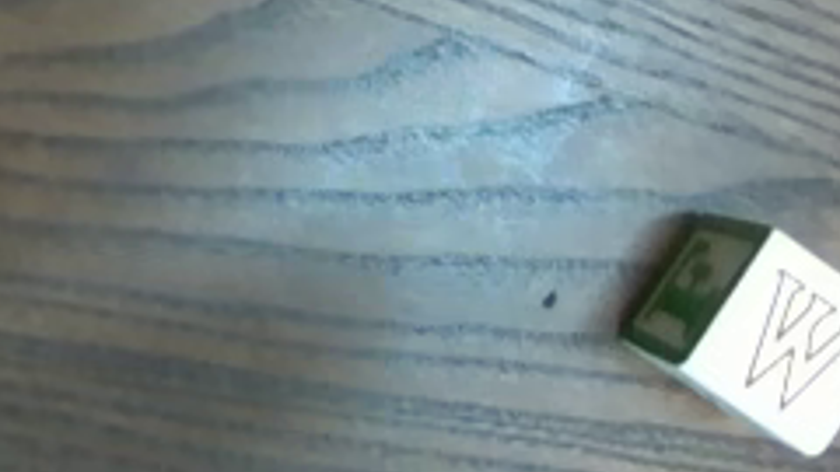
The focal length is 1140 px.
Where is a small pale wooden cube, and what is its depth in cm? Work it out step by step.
Pixel: (757, 326)
Edge pixels: (717, 399), (811, 251)
Span in the image = sqrt((811 - 717)**2 + (399 - 251)**2) = 175 px
Real span ~ 3.0 cm
Distance from the camera = focal length * real span / span in the image = 1140 * 3.0 / 175 = 19.5 cm
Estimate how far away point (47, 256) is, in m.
0.21
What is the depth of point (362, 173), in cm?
21.8
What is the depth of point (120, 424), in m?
0.22
